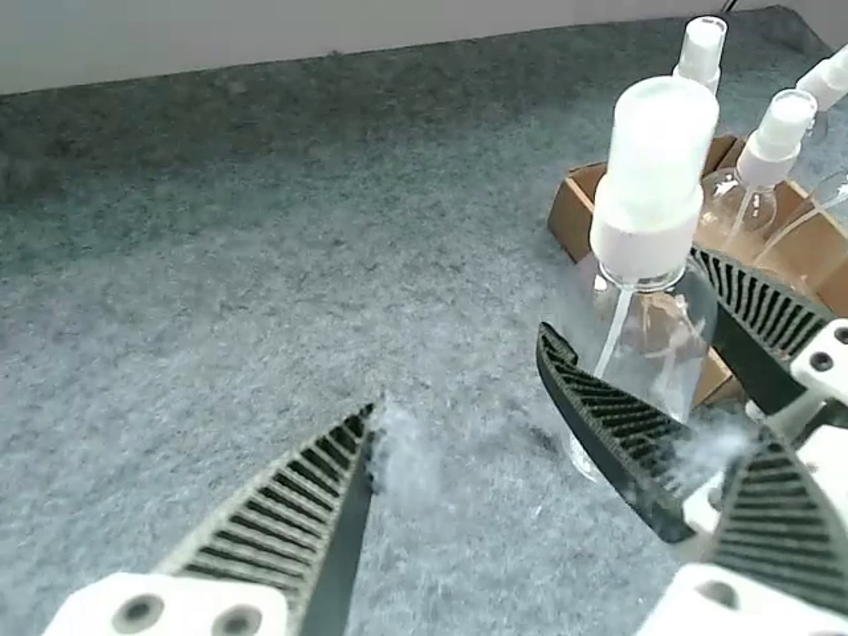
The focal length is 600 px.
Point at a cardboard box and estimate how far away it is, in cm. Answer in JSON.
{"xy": [819, 239], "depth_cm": 38.8}
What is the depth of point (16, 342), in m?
0.306
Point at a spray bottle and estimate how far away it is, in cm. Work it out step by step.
Pixel: (698, 65)
Endpoints: (683, 46), (720, 57)
Apparent size = √((720 - 683)² + (57 - 46)²) = 39 px
Real size ≈ 1.9 cm
Depth = focal length · real size / apparent size = 600 · 1.9 / 39 = 29.2 cm
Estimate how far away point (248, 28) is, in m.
0.435
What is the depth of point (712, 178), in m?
0.309
